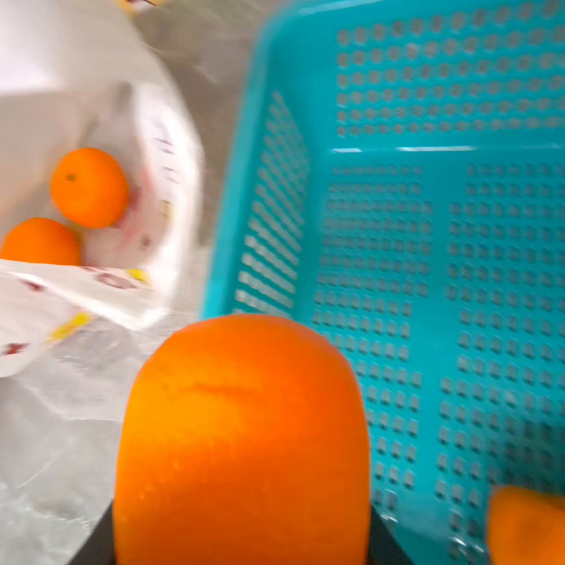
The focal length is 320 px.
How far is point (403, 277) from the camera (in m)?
0.237
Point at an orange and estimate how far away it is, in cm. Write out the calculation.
Pixel: (88, 185)
Edge pixels: (73, 221), (109, 155)
Span in pixels = √((109 − 73)² + (221 − 155)²) = 75 px
Physical span ≈ 6.9 cm
Depth = focal length × physical span / span in pixels = 320 × 6.9 / 75 = 29.4 cm
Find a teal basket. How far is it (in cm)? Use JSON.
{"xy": [456, 205], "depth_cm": 24.0}
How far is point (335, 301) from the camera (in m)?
0.248
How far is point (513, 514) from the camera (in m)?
0.155
